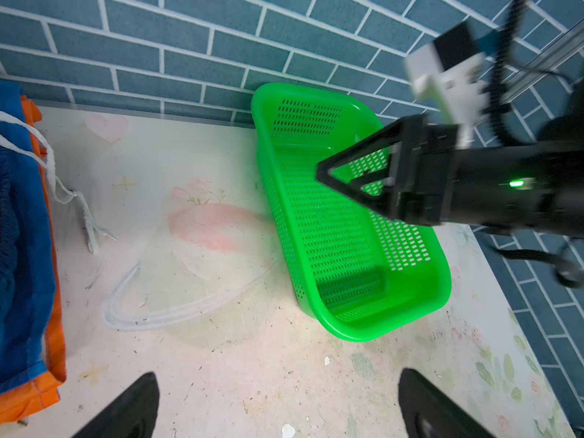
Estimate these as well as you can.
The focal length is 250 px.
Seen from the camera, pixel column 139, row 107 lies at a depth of 40.8 cm.
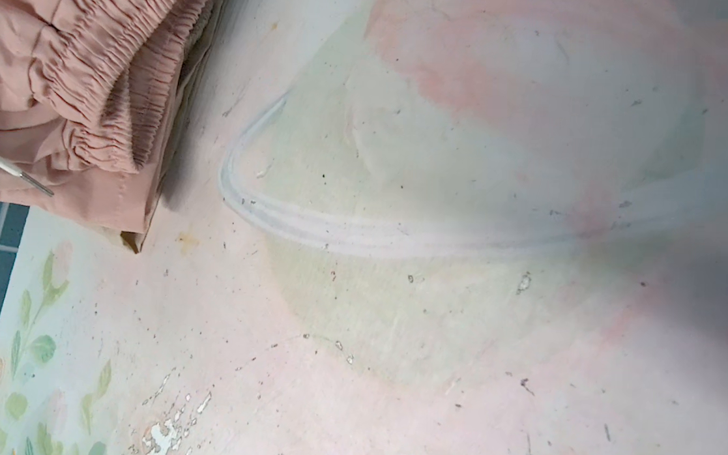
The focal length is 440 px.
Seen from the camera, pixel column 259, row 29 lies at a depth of 29.6 cm.
